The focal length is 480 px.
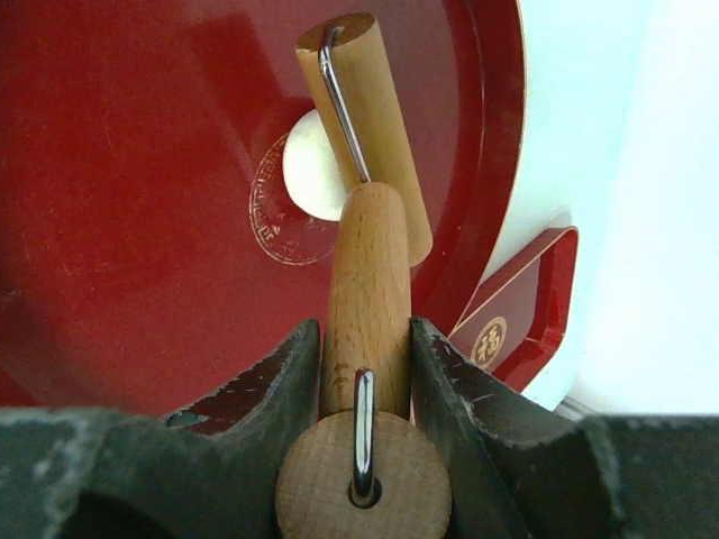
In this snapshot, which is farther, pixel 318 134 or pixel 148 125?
pixel 318 134

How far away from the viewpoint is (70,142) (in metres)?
0.160

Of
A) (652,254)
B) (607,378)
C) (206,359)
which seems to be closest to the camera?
(206,359)

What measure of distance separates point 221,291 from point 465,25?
19.5 cm

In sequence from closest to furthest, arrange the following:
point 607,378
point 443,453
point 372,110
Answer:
point 443,453
point 372,110
point 607,378

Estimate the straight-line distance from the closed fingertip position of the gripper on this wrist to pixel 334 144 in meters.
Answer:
0.075

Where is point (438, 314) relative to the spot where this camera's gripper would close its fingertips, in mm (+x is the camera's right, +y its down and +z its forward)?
(53, 14, 184)

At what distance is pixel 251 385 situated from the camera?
91 mm

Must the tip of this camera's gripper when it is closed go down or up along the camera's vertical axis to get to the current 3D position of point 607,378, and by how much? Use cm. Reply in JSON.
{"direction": "down", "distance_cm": 13.3}

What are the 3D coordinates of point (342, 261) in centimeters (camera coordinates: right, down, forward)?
(-0.5, -0.2, 14.6)

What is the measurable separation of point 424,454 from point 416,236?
125mm

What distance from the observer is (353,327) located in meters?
0.125

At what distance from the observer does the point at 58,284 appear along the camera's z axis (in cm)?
17.3

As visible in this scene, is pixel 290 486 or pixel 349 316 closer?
pixel 290 486

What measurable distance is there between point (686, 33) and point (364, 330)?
0.474 m

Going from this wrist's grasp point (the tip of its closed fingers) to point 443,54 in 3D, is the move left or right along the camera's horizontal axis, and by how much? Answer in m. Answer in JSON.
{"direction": "right", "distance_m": 0.045}

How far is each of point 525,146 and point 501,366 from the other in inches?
9.18

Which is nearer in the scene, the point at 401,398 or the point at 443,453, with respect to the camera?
the point at 443,453

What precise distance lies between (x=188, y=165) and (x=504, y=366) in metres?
0.401

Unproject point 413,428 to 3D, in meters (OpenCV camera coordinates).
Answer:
(0.011, 0.031, 0.093)

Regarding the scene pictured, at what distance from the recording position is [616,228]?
0.551 meters

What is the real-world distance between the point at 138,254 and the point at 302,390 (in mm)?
129

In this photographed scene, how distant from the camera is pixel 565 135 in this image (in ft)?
1.329

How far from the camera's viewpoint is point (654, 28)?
1.440 ft

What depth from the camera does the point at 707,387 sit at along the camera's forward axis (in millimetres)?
550

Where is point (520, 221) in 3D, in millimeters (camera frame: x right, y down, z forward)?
(135, -40, 403)

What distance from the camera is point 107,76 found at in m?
0.161
